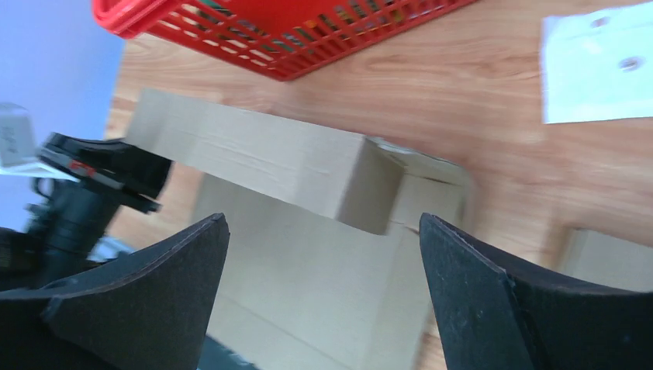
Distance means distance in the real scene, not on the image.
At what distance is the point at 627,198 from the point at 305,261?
1.097 feet

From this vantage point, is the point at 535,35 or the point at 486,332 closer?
the point at 486,332

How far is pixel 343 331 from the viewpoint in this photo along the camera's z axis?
40.0 cm

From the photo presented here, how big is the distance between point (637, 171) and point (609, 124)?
4.7 centimetres

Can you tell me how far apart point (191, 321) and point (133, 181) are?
0.268m

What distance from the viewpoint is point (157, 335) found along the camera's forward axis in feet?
0.285

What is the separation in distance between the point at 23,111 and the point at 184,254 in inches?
9.70

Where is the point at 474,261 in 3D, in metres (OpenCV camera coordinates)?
(0.041, 0.022, 0.094)

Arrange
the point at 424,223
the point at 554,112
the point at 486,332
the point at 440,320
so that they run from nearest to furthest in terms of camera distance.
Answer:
the point at 486,332
the point at 440,320
the point at 424,223
the point at 554,112

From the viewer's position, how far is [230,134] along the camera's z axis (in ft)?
0.880

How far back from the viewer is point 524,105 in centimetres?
33.5

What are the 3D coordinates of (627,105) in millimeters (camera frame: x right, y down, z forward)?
(269, -71, 297)

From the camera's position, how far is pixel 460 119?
36.2 cm

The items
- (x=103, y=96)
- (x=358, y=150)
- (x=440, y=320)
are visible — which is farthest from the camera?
(x=103, y=96)

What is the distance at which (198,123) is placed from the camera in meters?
0.289

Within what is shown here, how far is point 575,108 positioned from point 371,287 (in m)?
0.276

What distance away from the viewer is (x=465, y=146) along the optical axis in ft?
1.173

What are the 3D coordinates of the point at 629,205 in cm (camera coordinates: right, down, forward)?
(26.6, 1.8, 29.2)

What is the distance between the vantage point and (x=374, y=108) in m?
0.408

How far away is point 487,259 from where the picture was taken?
0.300 feet

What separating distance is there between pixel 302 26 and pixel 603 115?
29.7 centimetres

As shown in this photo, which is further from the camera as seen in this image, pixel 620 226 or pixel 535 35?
pixel 535 35
